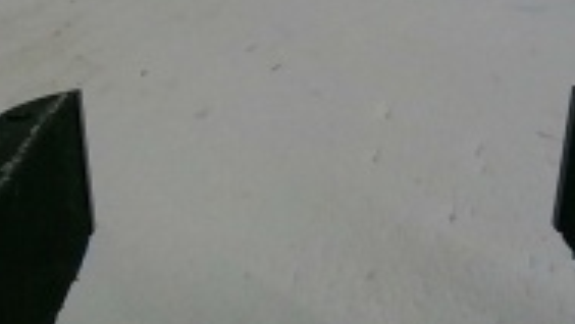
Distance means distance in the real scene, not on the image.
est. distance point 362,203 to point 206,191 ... 41 mm.
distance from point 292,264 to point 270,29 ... 106 mm.
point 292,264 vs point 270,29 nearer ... Point 292,264.
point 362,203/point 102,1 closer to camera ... Point 362,203.
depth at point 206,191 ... 180 mm.
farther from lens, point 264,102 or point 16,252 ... Point 264,102.
